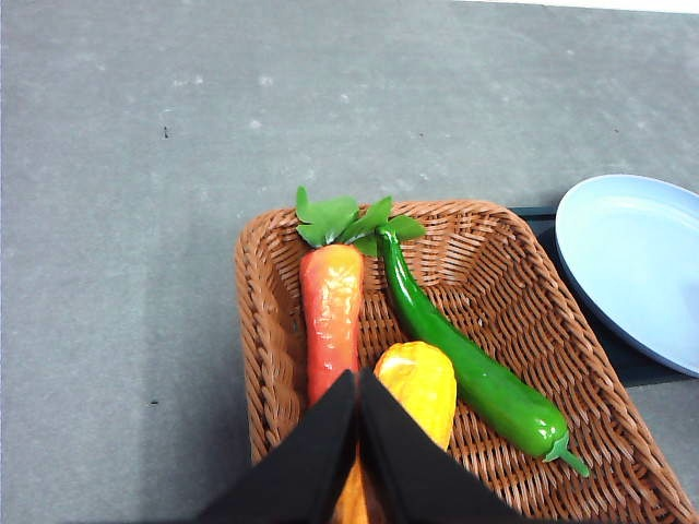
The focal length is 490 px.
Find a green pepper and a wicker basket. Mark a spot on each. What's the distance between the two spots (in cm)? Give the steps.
Green pepper: pixel (513, 408), depth: about 28.0 cm
Wicker basket: pixel (478, 262), depth: about 36.2 cm
Offset across the image: about 8.2 cm
Depth offset = 36.2 - 28.0 = 8.2 cm
Total distance = sqrt(offset across the image^2 + depth offset^2) = sqrt(8.2^2 + 8.2^2) = 11.6 cm
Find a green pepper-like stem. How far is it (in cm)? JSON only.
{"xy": [559, 452], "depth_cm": 27.0}
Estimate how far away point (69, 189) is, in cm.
39.0
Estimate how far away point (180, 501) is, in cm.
26.4
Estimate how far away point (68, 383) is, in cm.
29.5
